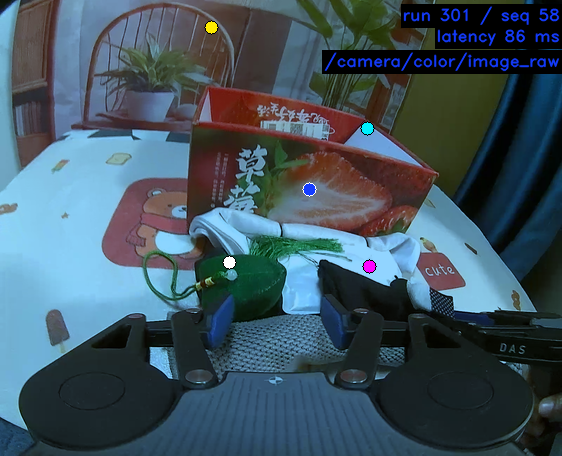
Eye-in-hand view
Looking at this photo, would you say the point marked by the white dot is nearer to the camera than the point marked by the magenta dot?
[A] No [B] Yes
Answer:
[B] Yes
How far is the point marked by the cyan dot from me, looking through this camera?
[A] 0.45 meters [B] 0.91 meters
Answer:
[A] 0.45 meters
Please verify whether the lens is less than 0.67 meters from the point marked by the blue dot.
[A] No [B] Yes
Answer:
[B] Yes
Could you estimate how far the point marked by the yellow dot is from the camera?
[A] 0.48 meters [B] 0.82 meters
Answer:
[A] 0.48 meters
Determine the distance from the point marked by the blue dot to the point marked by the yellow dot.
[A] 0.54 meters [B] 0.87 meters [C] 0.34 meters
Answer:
[A] 0.54 meters
